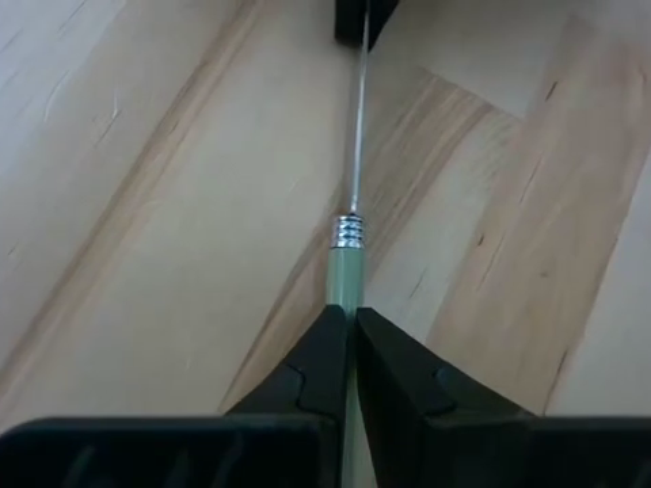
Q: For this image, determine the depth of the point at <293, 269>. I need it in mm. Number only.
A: 128
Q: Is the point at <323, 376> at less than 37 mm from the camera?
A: no
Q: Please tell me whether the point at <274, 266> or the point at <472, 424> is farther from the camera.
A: point at <274, 266>
